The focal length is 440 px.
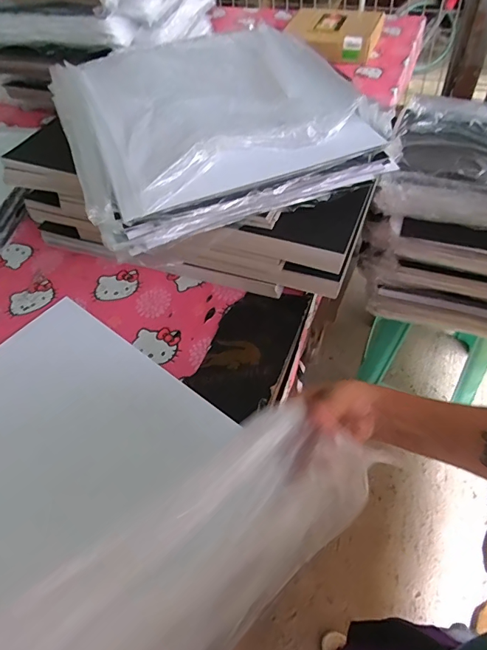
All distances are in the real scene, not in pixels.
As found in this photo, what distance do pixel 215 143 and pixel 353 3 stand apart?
155.1cm

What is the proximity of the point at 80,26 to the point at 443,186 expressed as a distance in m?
0.94

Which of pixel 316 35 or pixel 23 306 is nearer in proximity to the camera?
pixel 23 306

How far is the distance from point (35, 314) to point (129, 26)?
76.0 cm

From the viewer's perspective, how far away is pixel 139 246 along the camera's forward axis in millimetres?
597

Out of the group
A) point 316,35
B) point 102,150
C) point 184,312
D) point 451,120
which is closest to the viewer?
point 102,150

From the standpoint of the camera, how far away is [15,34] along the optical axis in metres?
1.14

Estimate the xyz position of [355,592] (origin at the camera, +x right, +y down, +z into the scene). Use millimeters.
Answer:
(327, 781, 1274)

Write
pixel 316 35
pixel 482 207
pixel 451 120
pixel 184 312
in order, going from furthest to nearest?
pixel 316 35 → pixel 451 120 → pixel 482 207 → pixel 184 312

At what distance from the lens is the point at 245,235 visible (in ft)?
2.19

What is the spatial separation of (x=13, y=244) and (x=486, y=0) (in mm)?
1639

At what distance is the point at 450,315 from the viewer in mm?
1063

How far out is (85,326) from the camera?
2.476 feet

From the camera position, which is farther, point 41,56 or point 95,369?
point 41,56

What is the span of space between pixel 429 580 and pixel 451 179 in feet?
3.72

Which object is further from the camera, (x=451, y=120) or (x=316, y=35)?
(x=316, y=35)

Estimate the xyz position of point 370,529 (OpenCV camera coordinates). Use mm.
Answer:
(401, 644, 1370)

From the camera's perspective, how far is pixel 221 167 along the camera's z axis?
60.9cm

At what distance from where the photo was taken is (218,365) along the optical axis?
2.268 ft

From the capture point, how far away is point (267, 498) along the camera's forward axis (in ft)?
1.07

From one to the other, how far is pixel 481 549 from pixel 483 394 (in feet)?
2.19

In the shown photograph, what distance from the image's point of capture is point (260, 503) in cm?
32.4

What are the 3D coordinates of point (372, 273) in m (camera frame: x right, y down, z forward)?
(0.321, -0.128, 1.086)
